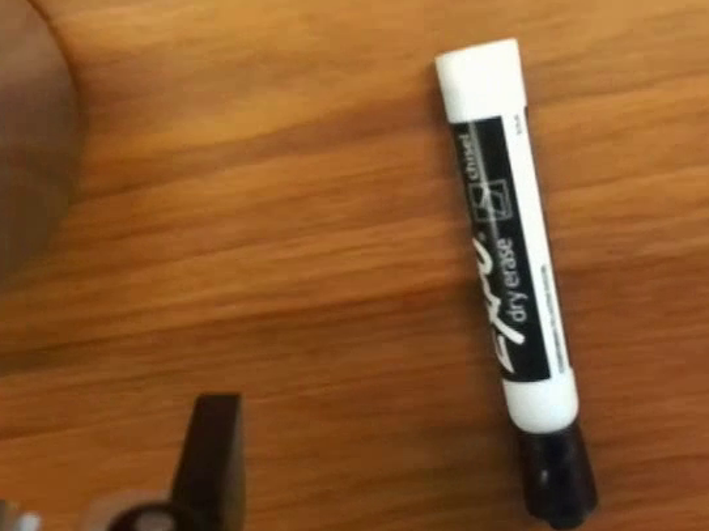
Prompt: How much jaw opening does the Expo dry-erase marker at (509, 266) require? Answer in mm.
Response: Around 17 millimetres, I'd say.

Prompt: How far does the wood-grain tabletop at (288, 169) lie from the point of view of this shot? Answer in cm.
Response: Close to 23.8 centimetres.

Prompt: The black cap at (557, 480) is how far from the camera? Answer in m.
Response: Estimated at 0.238 metres.

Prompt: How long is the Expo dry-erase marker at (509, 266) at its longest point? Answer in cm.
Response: Probably 12.1 centimetres.

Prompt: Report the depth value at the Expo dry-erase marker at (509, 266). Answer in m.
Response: It's roughly 0.222 metres from the lens.

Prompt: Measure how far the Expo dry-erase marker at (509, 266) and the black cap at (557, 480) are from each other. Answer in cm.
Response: Close to 5.7 centimetres.

